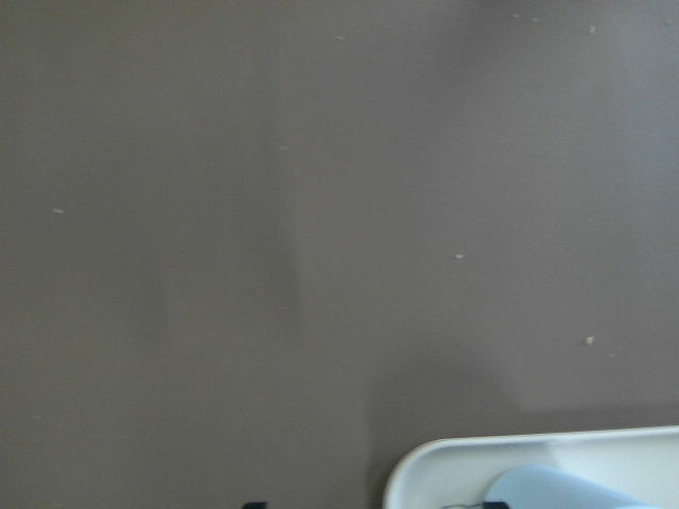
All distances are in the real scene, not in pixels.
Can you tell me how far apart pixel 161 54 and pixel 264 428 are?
0.206 metres

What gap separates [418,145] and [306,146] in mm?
63

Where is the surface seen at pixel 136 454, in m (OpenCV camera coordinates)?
(-0.103, 0.099, 0.248)

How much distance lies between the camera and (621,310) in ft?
0.927

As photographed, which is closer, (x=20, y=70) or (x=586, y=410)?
(x=20, y=70)

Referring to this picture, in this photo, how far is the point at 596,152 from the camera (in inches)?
11.34

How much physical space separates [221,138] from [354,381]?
0.148 metres

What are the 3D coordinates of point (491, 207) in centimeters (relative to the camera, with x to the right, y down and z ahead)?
(8.5, -2.8, 27.7)

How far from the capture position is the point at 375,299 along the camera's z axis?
26.8 centimetres

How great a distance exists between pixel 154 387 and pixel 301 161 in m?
0.140

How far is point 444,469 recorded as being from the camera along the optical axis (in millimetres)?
261

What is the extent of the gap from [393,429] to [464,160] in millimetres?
153

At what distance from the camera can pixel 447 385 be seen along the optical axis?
26.8cm

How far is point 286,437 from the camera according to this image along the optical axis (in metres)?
0.258

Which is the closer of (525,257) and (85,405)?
(85,405)

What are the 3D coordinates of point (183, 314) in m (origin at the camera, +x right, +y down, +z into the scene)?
(-0.081, 0.029, 0.255)

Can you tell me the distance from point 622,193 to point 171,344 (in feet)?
0.875

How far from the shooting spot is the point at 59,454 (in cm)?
24.4

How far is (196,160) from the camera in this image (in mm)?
261

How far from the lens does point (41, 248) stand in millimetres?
249
